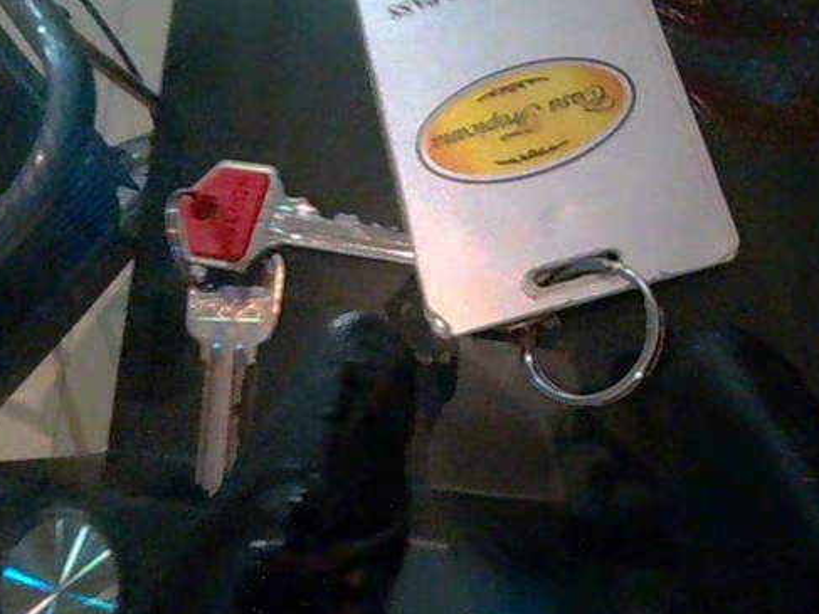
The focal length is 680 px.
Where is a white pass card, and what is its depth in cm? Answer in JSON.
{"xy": [535, 108], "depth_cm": 11.4}
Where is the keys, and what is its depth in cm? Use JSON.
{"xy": [236, 283], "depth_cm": 13.2}
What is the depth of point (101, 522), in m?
0.134
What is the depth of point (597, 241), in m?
0.106
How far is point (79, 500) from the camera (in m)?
0.142
